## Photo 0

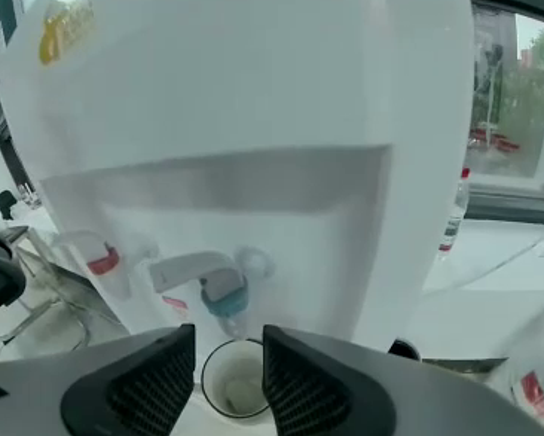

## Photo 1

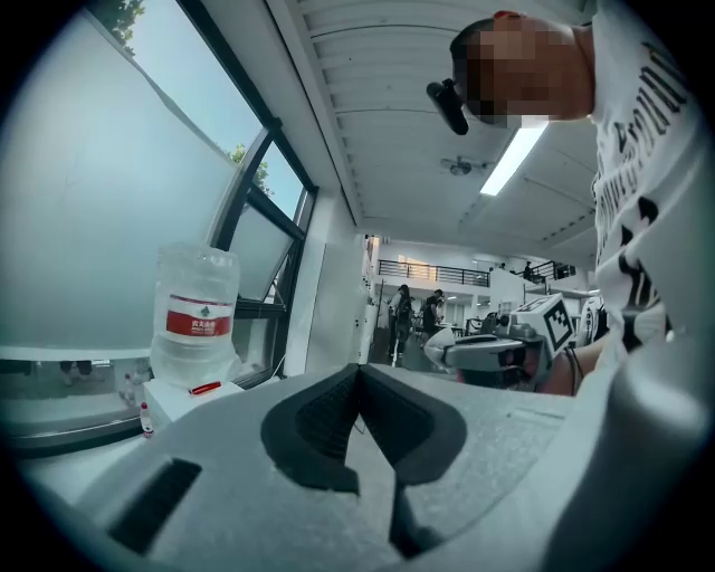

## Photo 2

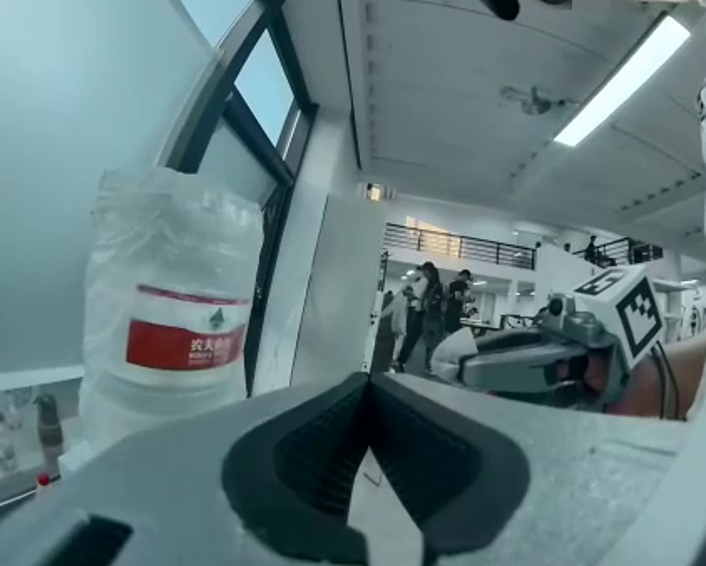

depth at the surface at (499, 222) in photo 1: 2253 mm
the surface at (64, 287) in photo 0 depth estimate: 1438 mm
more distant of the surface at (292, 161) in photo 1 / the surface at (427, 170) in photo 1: the surface at (427, 170) in photo 1
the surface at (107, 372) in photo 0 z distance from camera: 45 mm
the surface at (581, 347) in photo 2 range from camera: 165 mm
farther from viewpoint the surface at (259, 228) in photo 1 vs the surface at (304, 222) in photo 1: the surface at (304, 222) in photo 1
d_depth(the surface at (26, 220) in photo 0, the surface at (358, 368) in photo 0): 987 mm
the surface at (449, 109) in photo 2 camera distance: 1809 mm
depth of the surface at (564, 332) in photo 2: 191 mm
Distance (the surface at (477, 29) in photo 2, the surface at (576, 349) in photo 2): 1910 mm
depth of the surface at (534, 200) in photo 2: 2845 mm
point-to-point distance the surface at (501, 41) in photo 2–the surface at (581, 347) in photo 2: 1944 mm
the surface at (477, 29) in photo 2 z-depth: 1000 mm
